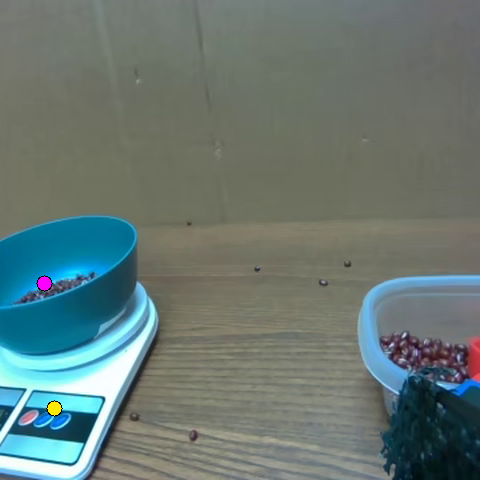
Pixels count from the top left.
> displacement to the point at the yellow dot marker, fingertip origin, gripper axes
left 0.105 m / down 0.187 m / forward 0.176 m
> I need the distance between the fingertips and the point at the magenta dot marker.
0.401 m
